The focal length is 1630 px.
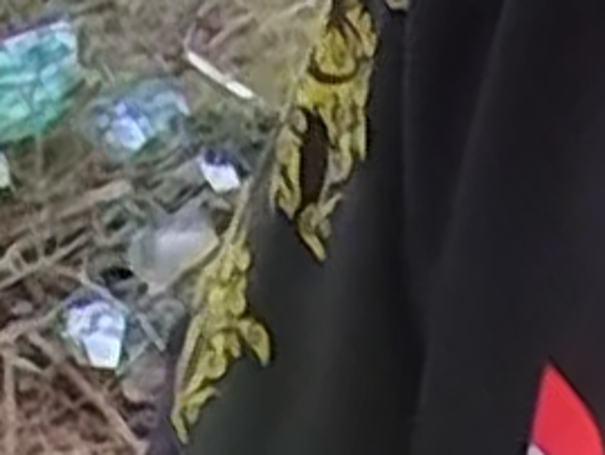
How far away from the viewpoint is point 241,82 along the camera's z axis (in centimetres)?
118.9

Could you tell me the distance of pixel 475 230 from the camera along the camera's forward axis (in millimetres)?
266

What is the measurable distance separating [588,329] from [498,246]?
0.020m

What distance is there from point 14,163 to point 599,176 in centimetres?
94.2

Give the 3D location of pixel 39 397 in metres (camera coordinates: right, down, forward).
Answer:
(-0.162, 0.105, 1.000)

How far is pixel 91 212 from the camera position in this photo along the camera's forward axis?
43.11 inches

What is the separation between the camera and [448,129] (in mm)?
270

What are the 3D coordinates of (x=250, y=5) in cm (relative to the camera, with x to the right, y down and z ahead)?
(-4.1, -17.5, 128.5)

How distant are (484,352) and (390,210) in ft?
0.121

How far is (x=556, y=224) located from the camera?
9.75 inches

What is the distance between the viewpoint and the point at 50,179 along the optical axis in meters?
1.132

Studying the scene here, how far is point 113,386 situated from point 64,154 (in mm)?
219

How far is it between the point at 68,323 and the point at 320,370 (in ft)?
2.336

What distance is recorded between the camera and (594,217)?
24.0 cm

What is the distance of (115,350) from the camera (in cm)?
101.5

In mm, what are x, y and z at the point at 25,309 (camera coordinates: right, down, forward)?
(-177, 53, 1034)

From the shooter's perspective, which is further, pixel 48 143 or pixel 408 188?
pixel 48 143

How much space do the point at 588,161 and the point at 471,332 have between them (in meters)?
0.047

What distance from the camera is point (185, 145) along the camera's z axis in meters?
1.152

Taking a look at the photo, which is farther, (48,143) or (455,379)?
(48,143)
